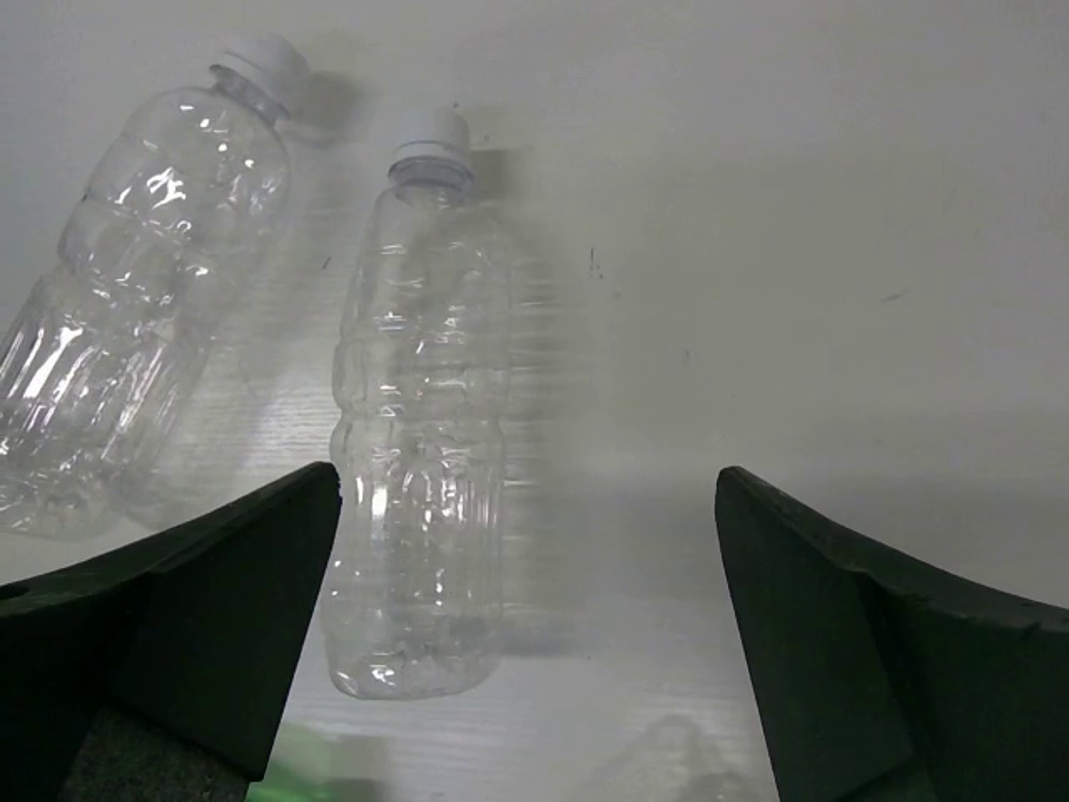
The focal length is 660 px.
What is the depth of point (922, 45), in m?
0.27
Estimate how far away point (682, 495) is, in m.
0.26
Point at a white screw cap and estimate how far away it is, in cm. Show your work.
Location: (264, 59)
Endpoints: (254, 85), (282, 39)
Apparent span = √((282 − 254)² + (85 − 39)²) = 54 px
Physical span ≈ 2.2 cm
Distance from the camera = focal length × physical span ÷ apparent span = 660 × 2.2 ÷ 54 = 26.9 cm
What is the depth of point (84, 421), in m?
0.25
